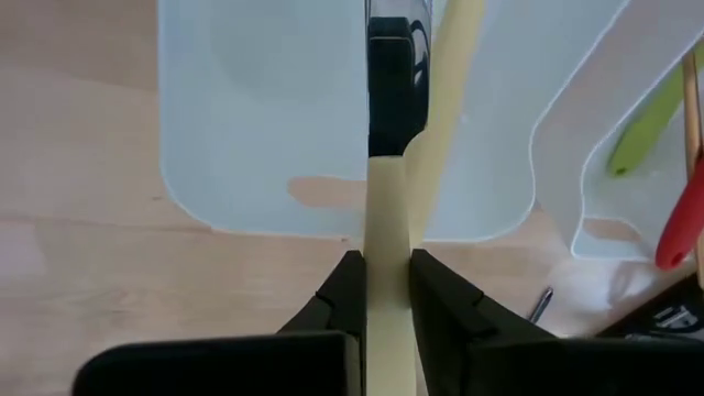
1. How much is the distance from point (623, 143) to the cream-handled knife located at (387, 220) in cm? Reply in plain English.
I'd say 23.7 centimeters.
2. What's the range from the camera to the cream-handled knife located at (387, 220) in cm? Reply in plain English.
I'd say 10.0 centimeters.
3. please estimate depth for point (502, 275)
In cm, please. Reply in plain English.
It's roughly 39.1 centimeters from the lens.
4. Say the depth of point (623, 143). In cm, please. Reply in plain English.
Approximately 24.7 centimeters.
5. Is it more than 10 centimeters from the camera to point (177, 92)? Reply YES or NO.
YES
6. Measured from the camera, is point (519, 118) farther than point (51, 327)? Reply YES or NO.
NO
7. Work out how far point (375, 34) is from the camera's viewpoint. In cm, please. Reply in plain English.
Looks like 10.2 centimeters.
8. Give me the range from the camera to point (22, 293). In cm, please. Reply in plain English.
Around 26.0 centimeters.
